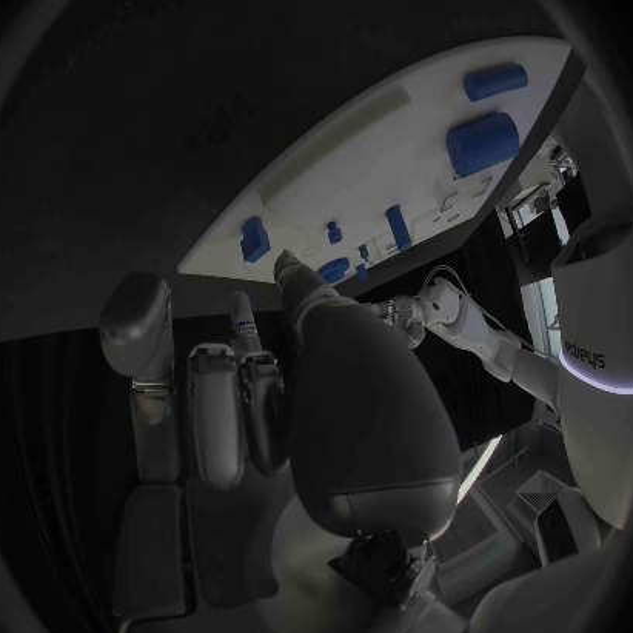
Tell me the distance from the viewpoint to the spot at pixel (351,225). A rough figure will do.
0.21 meters

What's the as-the-crow-flies distance from the spot at pixel (216,208) to the spot at pixel (351,225)? A rough figure will do.
0.13 meters

Now find how far the spot at pixel (327,227) is from the spot at pixel (137,219). A rough figure will do.
0.16 meters

